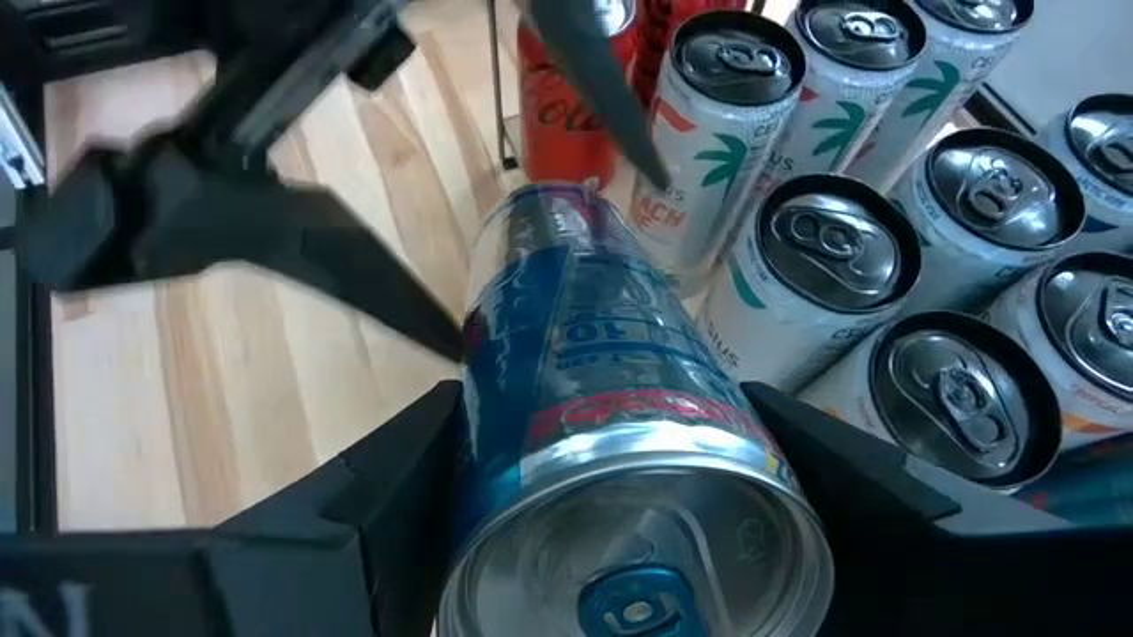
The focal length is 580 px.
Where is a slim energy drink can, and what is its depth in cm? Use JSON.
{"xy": [816, 280], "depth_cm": 18.0}
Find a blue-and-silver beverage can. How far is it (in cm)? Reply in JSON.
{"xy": [985, 195], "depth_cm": 20.0}
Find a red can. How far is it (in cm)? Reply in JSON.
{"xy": [569, 142], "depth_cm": 33.0}
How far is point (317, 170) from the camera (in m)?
0.445
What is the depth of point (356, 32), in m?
0.144
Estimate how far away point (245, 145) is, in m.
0.148
